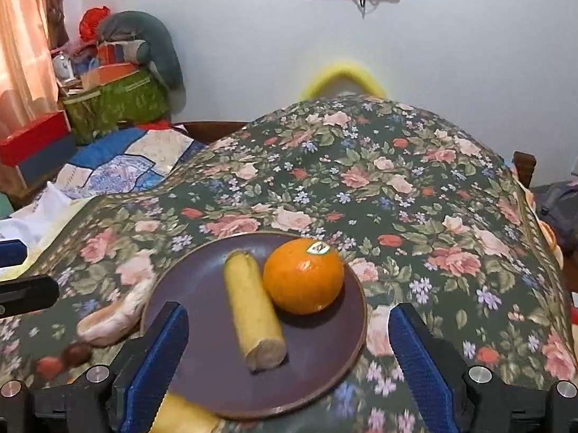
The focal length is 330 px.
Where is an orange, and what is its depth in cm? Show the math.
Location: (303, 273)
Endpoints: (270, 296), (338, 256)
Span in the image = sqrt((338 - 270)^2 + (296 - 256)^2) = 79 px
Real span: about 6.4 cm
Depth = focal length * real span / span in the image = 330 * 6.4 / 79 = 26.7 cm
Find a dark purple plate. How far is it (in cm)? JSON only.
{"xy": [215, 378], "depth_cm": 23.3}
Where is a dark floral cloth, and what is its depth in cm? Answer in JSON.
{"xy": [427, 213], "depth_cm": 40.4}
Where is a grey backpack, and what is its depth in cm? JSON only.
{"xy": [565, 204], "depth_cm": 96.5}
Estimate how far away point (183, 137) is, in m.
1.026
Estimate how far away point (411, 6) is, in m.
1.057
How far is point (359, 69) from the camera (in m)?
1.313
